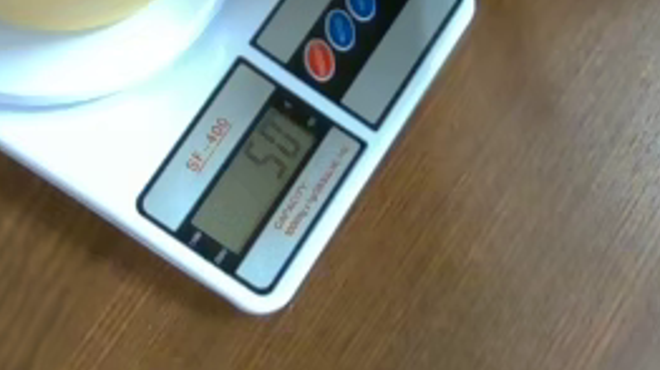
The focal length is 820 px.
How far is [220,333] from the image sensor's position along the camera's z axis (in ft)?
0.943

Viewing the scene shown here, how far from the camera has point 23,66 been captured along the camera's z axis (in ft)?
0.885

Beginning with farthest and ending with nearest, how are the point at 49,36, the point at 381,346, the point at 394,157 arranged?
the point at 394,157 → the point at 381,346 → the point at 49,36

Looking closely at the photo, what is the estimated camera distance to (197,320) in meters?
0.288

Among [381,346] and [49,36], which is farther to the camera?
[381,346]

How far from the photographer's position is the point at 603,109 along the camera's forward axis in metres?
0.337

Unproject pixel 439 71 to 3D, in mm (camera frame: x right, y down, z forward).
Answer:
(41, -43, 332)

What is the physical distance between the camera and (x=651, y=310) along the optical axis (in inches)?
12.37

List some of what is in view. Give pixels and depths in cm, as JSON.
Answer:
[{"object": "scale", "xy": [280, 162], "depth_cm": 29.2}, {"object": "bowl", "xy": [41, 3], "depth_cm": 23.2}]

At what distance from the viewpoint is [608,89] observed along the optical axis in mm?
340

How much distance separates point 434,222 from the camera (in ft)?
1.026

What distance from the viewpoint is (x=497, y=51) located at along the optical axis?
339 mm

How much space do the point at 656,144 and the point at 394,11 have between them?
11.5cm

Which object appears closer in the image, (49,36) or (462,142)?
(49,36)

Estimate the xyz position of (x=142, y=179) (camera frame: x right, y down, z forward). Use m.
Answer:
(-0.065, -0.002, 0.278)

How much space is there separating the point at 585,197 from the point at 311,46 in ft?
0.390

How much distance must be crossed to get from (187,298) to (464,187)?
0.369 feet
